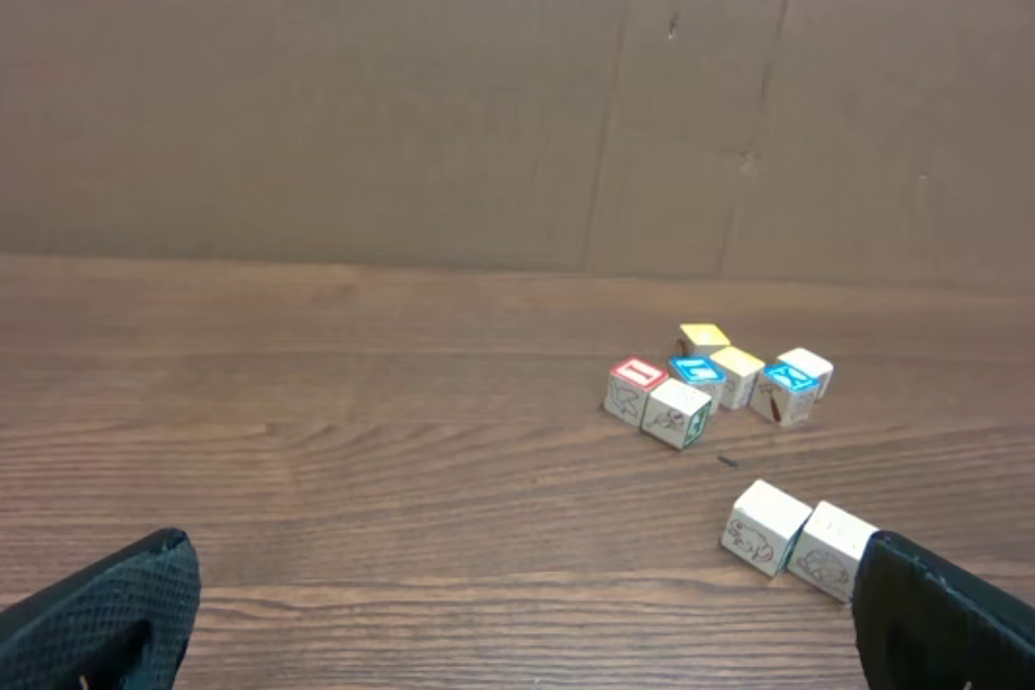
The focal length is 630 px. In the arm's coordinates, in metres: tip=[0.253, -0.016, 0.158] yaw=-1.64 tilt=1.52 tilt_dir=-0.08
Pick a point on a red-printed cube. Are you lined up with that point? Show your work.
Red-printed cube: at (630, 386)
Going straight down, the gripper lands: below the picture
Error right in the picture ≈ 0.091 m
Error up in the picture ≈ 0.278 m
Picture right, in the arm's axes = (cos(yaw), sin(yaw)) = (cos(-1.64), sin(-1.64)) = (-0.069, -0.998)
Picture up, in the arm's axes = (-sin(yaw), cos(yaw)) = (0.998, -0.069)
Move = error right × picture right + error up × picture up = 0.091 × (-0.069, -0.998) + 0.278 × (0.998, -0.069) = (0.271, -0.110) m
Goal = tip + move = (0.253, -0.016) + (0.271, -0.110) = (0.524, -0.126) m
Length of the move = √(0.271² + (-0.110)²) = 0.292 m
Lined up (within 0.02 m)? 0.292 ≥ 0.02, so no
